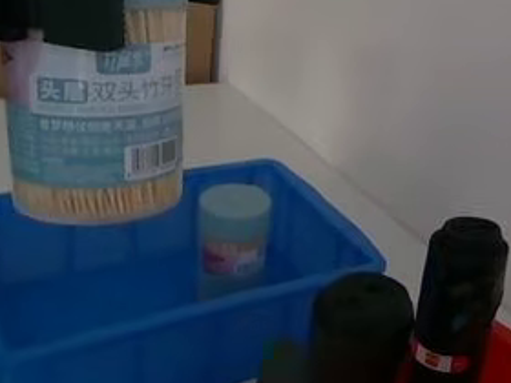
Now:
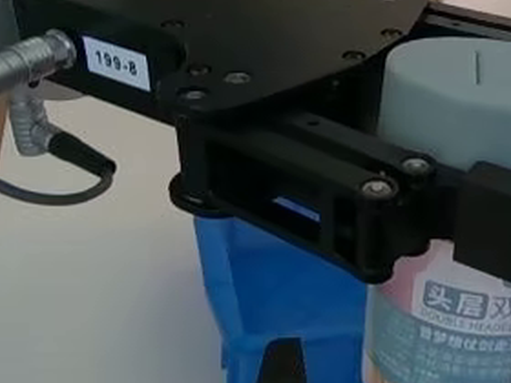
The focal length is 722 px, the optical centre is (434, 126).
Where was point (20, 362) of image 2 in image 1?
out of view
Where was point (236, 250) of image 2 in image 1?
[2, 285]
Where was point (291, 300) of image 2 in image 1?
[68, 326]
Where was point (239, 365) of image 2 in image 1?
out of view
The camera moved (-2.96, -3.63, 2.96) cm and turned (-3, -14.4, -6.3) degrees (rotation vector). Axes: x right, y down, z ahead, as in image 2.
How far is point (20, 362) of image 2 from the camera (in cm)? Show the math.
Same point in image 1: out of view, so can't triangulate
Depth: about 43.6 cm
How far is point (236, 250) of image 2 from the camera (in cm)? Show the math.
Same point in image 1: (2, 285)
Lens distortion: too large to triangulate
Depth: about 53.7 cm
